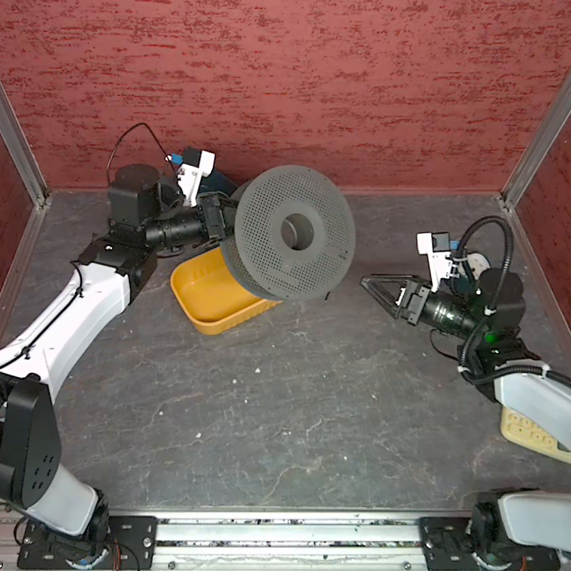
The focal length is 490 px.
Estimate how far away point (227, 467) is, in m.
0.837
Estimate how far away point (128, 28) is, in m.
0.940
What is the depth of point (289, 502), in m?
0.804
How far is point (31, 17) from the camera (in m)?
0.926
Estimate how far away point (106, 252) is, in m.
0.629
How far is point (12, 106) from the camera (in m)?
1.088
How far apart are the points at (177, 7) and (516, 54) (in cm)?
66.3
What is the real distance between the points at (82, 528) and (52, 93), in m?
0.827
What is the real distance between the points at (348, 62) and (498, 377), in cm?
64.7
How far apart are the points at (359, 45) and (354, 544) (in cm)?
87.0
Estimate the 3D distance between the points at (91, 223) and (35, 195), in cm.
19.4
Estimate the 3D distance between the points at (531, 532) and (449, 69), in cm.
80.8
